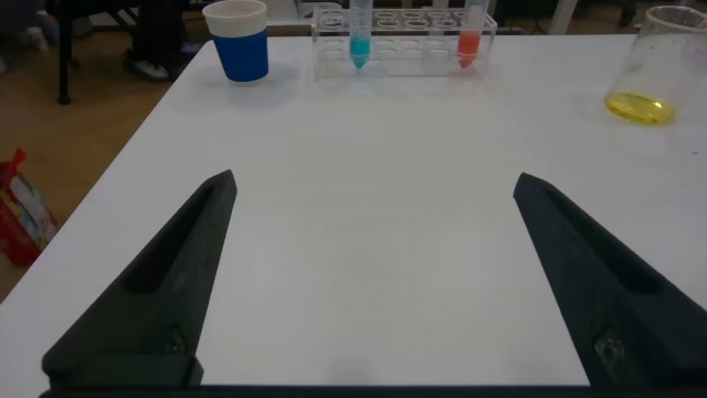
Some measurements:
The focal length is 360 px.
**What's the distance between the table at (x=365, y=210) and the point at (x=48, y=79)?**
2.679m

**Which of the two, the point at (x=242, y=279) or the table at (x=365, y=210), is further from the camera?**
The table at (x=365, y=210)

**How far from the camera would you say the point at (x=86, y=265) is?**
0.273m

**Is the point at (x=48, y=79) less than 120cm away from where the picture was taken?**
No

